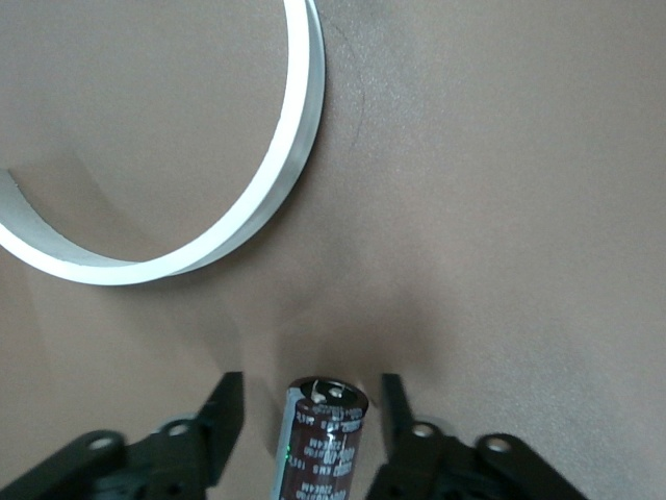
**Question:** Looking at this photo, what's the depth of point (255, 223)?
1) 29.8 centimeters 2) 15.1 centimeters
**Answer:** 2)

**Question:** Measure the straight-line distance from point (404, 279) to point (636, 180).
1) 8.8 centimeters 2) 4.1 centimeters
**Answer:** 1)

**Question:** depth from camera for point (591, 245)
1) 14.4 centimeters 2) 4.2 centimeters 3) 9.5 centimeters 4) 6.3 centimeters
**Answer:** 1)

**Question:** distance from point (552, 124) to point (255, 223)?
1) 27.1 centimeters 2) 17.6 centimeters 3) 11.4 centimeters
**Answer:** 3)

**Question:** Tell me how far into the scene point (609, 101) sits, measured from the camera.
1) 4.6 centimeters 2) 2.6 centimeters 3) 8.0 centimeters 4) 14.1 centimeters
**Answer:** 4)

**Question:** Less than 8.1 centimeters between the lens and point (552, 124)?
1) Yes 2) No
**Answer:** 2)

